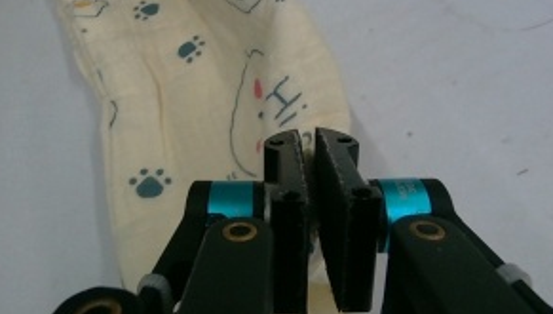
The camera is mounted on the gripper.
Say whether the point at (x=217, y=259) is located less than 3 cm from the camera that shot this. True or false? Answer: false
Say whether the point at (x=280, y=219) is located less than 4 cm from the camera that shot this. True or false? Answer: false
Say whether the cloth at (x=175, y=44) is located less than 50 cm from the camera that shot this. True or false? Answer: true
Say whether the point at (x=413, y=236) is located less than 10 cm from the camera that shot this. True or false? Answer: true
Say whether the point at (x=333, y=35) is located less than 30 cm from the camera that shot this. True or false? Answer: true
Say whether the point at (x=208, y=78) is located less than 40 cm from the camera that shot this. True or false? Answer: true
